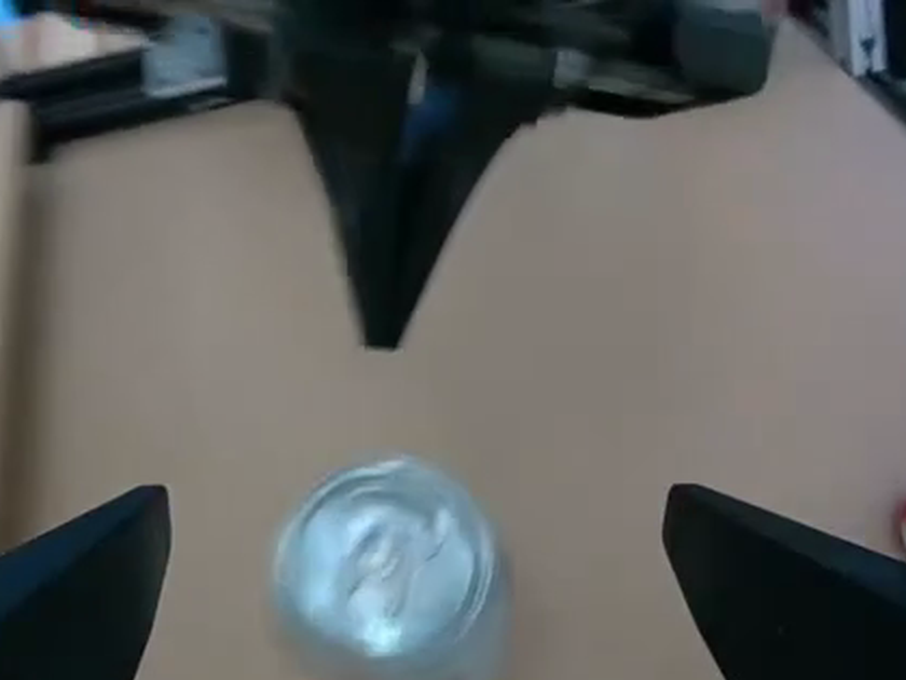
To get the tool pointing straight at the can near <380, 566>, which way do I go and by how much, in millimetres? Roughly is fine. Just the number. Use signs: + is right and down.
Answer:
-2, 70
Quick one: depth of the can near <380, 566>, in millimetres? Roughly is fine. Just the number.
Answer:
219
